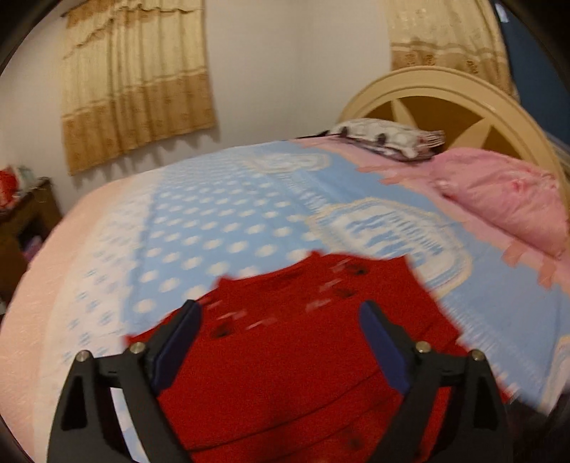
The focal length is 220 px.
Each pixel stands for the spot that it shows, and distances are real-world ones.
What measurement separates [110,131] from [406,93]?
2.21m

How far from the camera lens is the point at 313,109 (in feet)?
6.07

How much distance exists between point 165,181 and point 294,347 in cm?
81.1

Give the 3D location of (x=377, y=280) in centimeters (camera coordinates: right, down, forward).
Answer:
(15.0, 5.8, 30.6)

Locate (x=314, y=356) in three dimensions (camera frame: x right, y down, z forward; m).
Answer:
(0.041, 0.129, 0.223)

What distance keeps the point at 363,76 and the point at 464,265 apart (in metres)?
1.48

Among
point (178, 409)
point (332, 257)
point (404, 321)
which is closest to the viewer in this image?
point (178, 409)

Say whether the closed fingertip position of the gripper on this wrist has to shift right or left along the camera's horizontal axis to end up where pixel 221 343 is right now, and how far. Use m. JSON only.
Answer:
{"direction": "left", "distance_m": 0.071}

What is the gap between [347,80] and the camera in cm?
127.4

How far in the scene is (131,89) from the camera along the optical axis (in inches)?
45.68

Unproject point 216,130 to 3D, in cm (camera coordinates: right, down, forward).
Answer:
(-56.5, -102.6, 174.0)

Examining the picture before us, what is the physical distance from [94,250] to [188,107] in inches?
63.15

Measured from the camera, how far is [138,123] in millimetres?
1355

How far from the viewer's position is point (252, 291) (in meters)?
0.31

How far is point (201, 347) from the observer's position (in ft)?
0.79

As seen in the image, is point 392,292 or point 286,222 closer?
point 392,292

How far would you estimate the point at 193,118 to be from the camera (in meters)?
1.56

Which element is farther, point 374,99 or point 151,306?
point 374,99

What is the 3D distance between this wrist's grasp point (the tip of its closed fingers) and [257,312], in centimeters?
17.0

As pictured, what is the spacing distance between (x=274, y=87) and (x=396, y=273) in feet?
6.72

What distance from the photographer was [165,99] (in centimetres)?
136.4

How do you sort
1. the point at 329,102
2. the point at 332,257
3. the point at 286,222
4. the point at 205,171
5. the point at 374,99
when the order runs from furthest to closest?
the point at 329,102 → the point at 374,99 → the point at 205,171 → the point at 286,222 → the point at 332,257

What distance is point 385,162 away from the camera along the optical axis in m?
0.81

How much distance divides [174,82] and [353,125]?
1489 millimetres

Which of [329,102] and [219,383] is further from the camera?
[329,102]

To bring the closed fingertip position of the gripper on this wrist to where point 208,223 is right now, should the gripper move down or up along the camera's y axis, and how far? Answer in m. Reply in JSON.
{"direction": "up", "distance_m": 0.079}

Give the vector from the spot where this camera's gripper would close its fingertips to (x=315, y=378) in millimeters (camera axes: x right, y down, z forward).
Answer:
(40, 111, 69)
